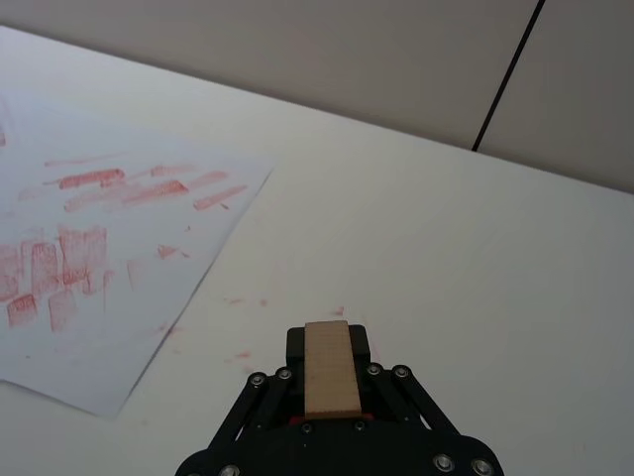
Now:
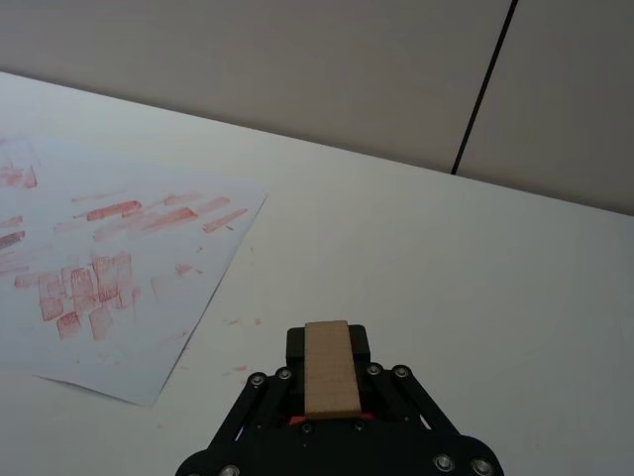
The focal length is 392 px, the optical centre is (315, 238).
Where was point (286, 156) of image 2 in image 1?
[292, 126]
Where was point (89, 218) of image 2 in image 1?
[62, 186]
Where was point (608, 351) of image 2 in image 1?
out of view
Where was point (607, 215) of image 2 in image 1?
out of view
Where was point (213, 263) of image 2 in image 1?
[202, 244]
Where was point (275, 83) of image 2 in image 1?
[283, 42]
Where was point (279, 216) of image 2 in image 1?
[282, 193]
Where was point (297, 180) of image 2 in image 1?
[304, 154]
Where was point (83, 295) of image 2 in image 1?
[46, 275]
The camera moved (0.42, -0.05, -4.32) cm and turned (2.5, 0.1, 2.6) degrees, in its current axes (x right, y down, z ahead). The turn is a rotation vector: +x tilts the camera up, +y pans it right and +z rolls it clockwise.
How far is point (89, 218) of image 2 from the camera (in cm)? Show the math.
Same point in image 1: (62, 186)
Lens distortion: small
With the camera's turn undone = (62, 186) rotated by (-2.5, -0.1, -2.6) degrees = (60, 215)
Shift in x = 60 - 89 = -29 px
Pixels from centre = 60 - 315 = -255 px
Depth = (focal length × move right - pixels from centre × move ahead) / shift = (392 × 0.42 - (-255) × (-4.32)) / (-29) = (164.64 - 1101.6) / (-29) = -936.96 / (-29) = 32.3 cm
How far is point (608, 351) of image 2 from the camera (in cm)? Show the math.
Same point in image 1: out of view, so can't triangulate
Depth by eye ≈ 26.0 cm
